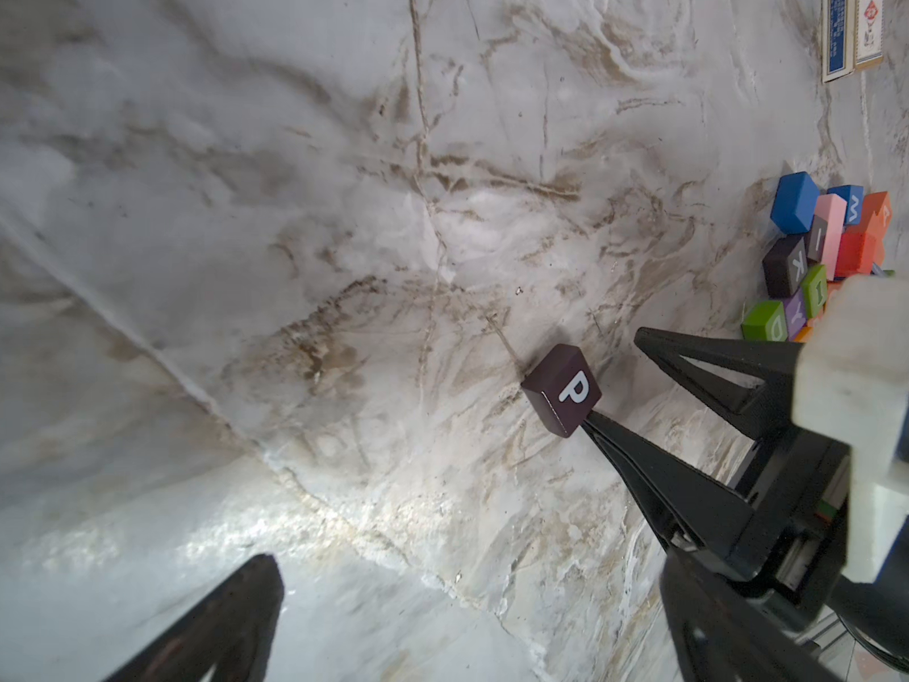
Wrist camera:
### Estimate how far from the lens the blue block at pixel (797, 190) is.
around 10.5 inches

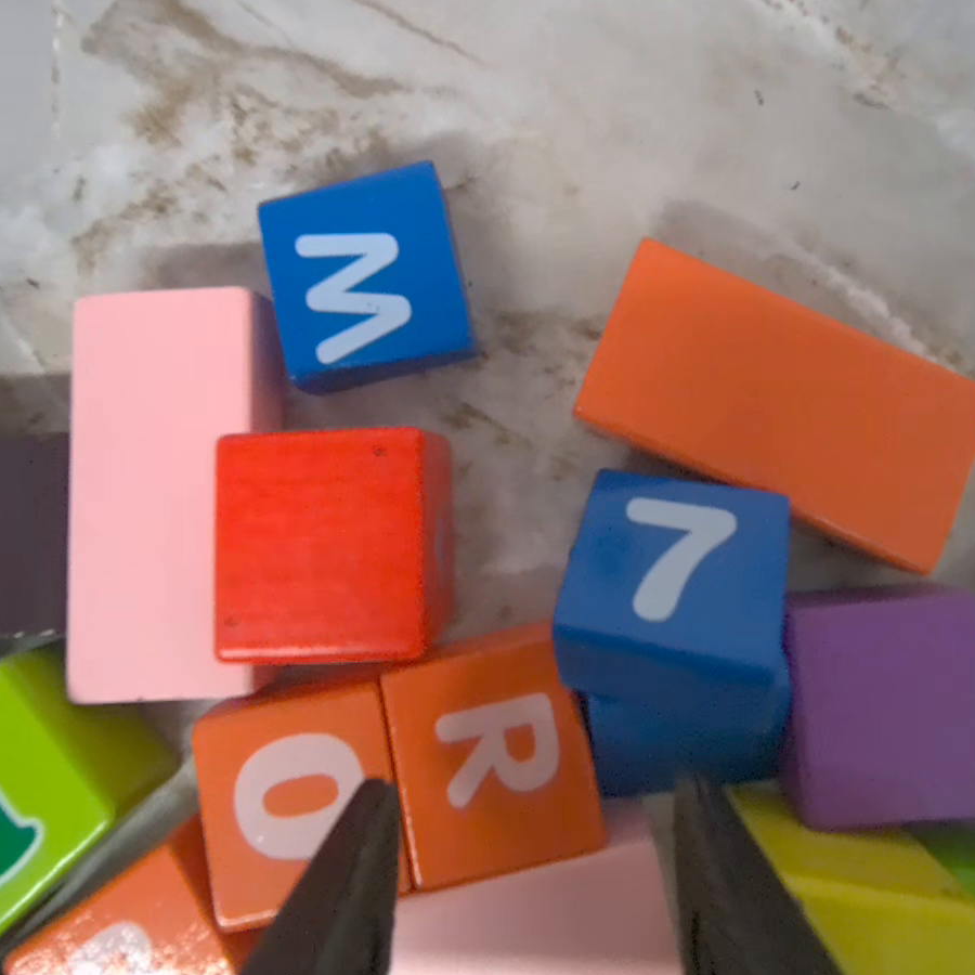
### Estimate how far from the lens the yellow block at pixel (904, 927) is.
around 3.6 inches

